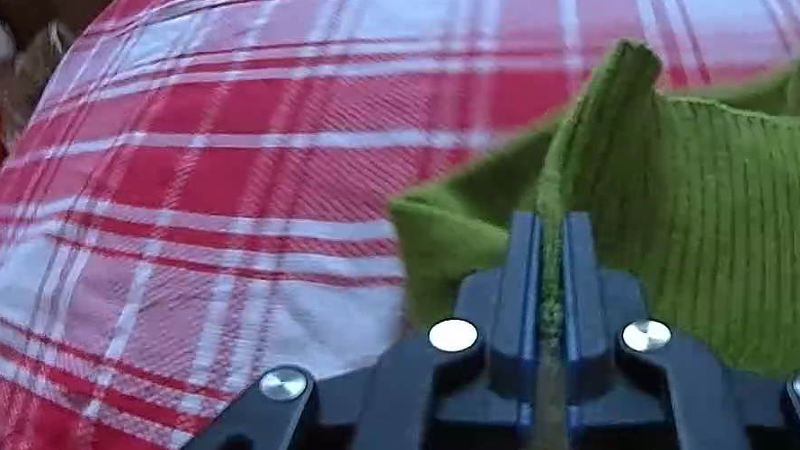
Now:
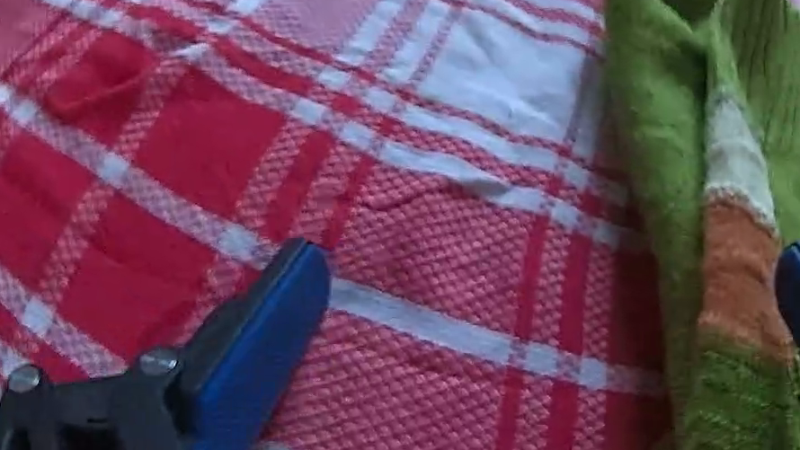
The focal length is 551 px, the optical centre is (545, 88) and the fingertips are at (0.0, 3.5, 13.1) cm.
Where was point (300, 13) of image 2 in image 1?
[155, 340]
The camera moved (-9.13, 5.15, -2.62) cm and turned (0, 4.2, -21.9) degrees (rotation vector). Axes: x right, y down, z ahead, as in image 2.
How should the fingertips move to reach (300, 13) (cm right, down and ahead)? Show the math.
In image 1: (155, 340)
Lens distortion: too large to triangulate
Depth by eye ≈ 15.3 cm
Right of the camera ≈ -7.3 cm
Down from the camera ≈ -2.3 cm
From the fingertips = (right, down, depth) - fingertips = (-7.3, -2.3, 15.3) - (0.0, 3.5, 13.1) = (-7.3, -5.8, 2.2) cm
Is that point where the fingertips would close? no
